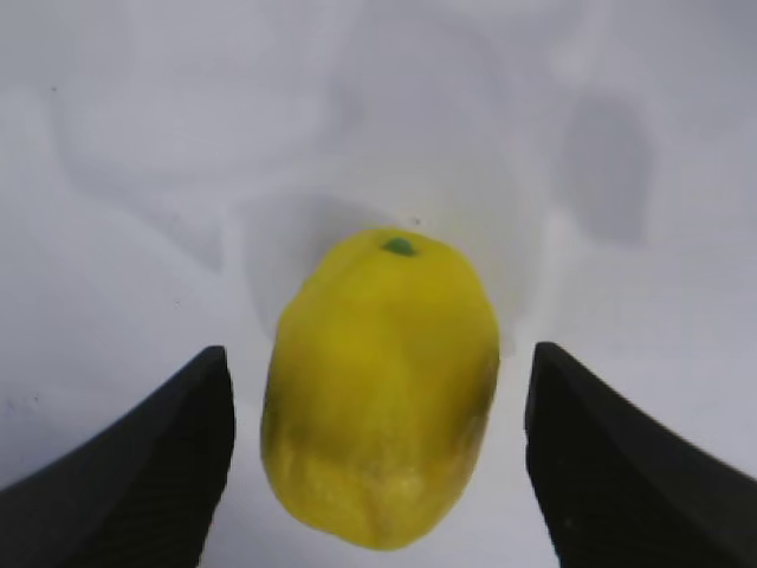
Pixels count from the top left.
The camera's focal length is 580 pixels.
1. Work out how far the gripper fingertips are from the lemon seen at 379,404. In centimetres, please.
Distance is 1.7 centimetres.
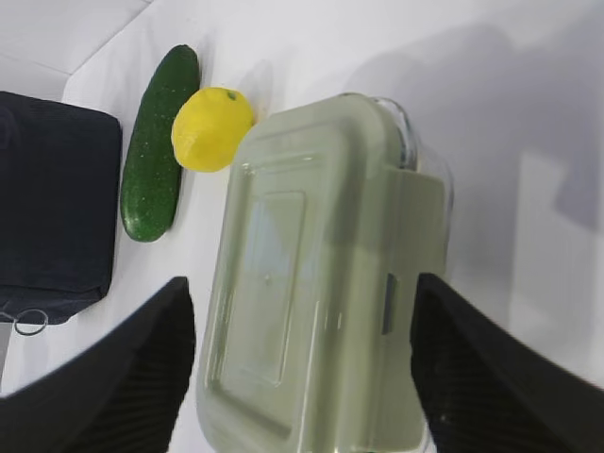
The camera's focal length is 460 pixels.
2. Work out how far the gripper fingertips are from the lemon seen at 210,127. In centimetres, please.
Distance is 19.4 centimetres.
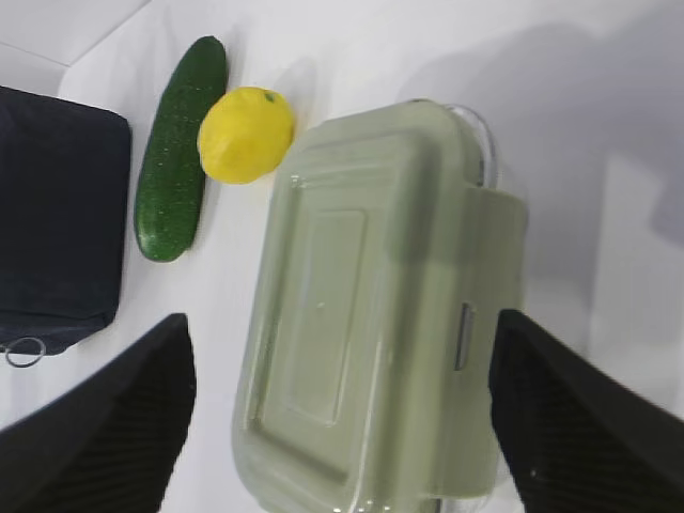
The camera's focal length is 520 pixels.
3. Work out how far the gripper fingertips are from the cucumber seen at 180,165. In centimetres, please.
Distance is 28.5 centimetres.
